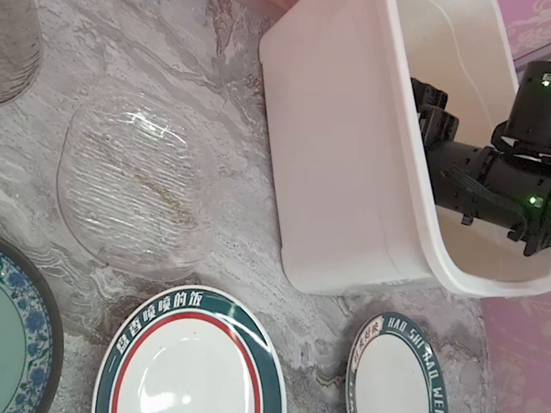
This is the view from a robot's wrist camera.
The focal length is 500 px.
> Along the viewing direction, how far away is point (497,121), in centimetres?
56.9 centimetres.
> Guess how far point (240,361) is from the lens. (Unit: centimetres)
43.6 centimetres.
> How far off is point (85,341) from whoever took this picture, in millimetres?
354 millimetres.
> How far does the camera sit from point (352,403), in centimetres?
51.3 centimetres.
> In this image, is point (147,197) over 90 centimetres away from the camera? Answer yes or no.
No.
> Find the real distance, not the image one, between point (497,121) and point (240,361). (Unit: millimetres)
370 millimetres.
